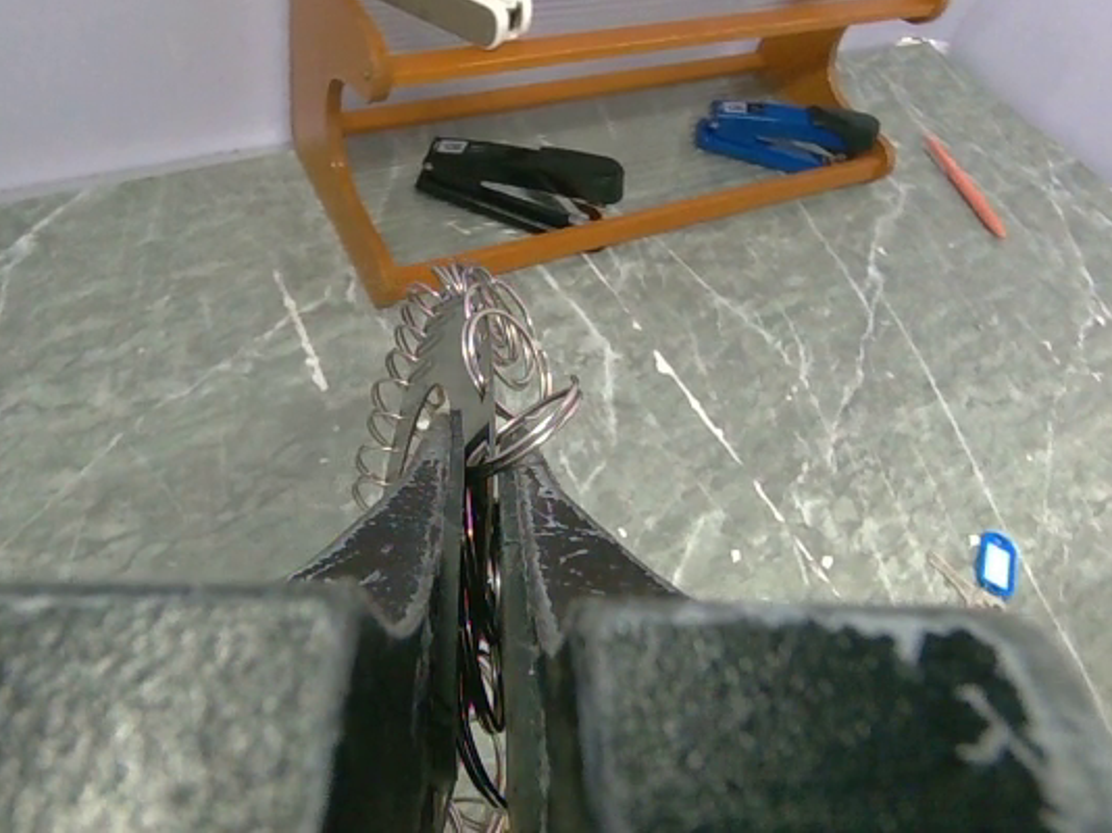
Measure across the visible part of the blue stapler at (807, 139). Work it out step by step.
Real size ≈ 15.3 cm
Edges: (696, 128), (870, 146)
Size in pixels = √((870 - 696)² + (146 - 128)²) = 175 px
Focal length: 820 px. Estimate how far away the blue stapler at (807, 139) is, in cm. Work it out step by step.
Distance from the camera = focal length × real size / size in pixels = 820 × 15.3 / 175 = 71.7 cm
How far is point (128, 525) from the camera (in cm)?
43.4
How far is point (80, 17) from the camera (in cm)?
51.0
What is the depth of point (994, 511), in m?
0.540
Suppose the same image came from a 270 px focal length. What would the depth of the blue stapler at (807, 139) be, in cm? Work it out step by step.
Distance from the camera = focal length × real size / size in pixels = 270 × 15.3 / 175 = 23.6 cm
